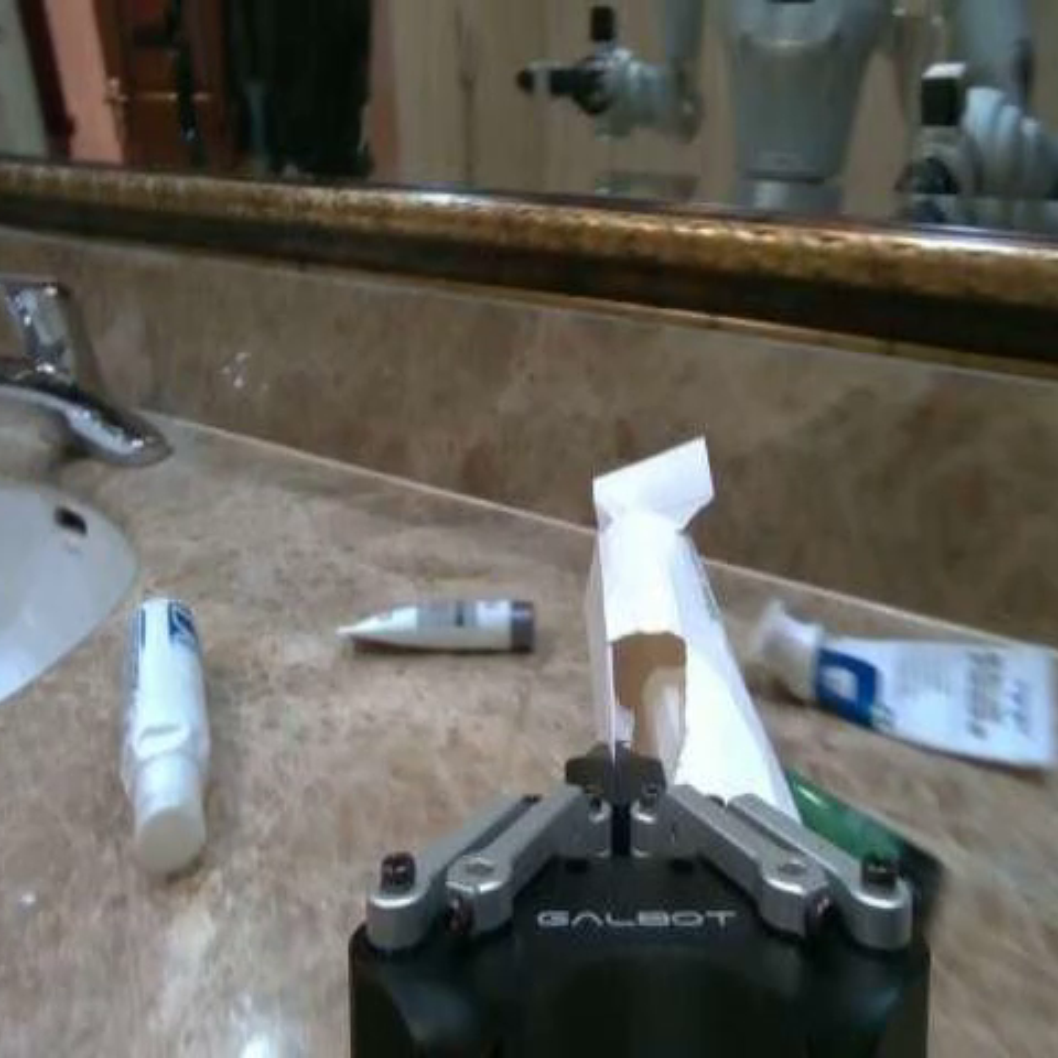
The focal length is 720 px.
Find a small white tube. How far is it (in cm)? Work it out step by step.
Pixel: (164, 732)
Edge pixels: (165, 598), (165, 873)
Apparent size = 873 − 598 = 275 px
Physical size ≈ 12.9 cm
Depth = focal length × physical size ÷ apparent size = 720 × 12.9 ÷ 275 = 33.8 cm
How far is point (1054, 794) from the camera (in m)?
0.353
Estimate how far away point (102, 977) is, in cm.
28.0
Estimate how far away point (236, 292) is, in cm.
63.0
